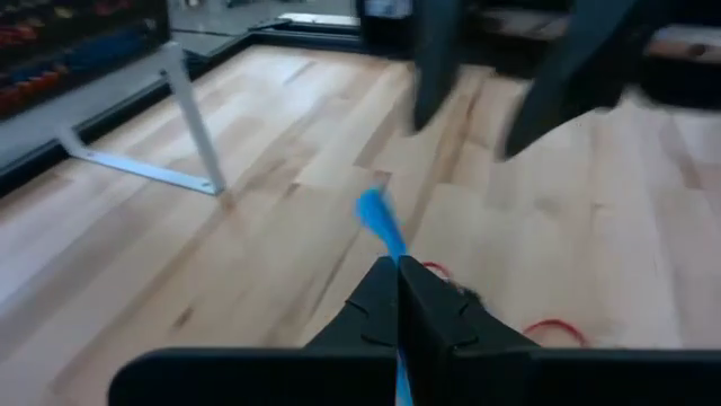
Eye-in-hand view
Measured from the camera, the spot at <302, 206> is 33.2 centimetres away.
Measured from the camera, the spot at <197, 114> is 30.2 centimetres away.
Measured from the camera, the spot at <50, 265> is 29.8 centimetres away.
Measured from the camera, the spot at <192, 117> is 29.9 centimetres away.
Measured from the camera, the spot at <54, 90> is 20.3 centimetres away.
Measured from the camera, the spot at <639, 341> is 22.3 centimetres away.
